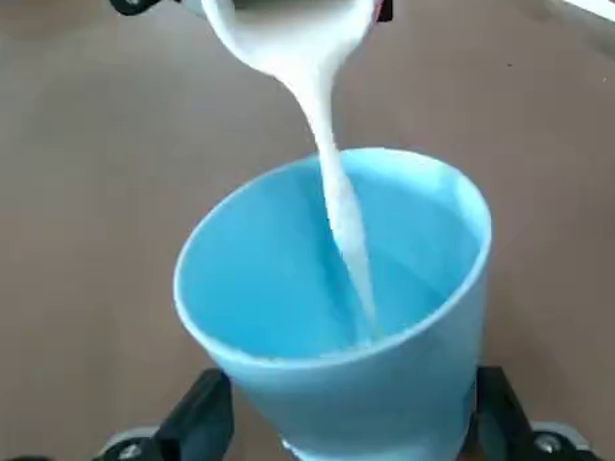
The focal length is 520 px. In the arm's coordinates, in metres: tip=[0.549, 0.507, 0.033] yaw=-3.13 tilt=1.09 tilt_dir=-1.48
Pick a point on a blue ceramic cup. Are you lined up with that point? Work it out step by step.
Blue ceramic cup: at (343, 331)
Going straight down, the gripper lands at: (372, 429)
Error right in the picture ≈ -0.007 m
Error up in the picture ≈ 0.024 m
Picture right, in the arm's axes = (cos(yaw), sin(yaw)) = (cos(-3.13), sin(-3.13)) = (-1.000, -0.012)
Picture up, in the arm's axes = (-sin(yaw), cos(yaw)) = (0.012, -1.000)
Move = error right × picture right + error up × picture up = -0.007 × (-1.000, -0.012) + 0.024 × (0.012, -1.000) = (0.007, -0.024) m
New position = tip + move = (0.549, 0.507) + (0.007, -0.024) = (0.556, 0.483) m
Distance to move = √(0.007² + (-0.024)²) = 0.025 m
Lined up (within 0.02 m)? 0.025 ≥ 0.02, so no
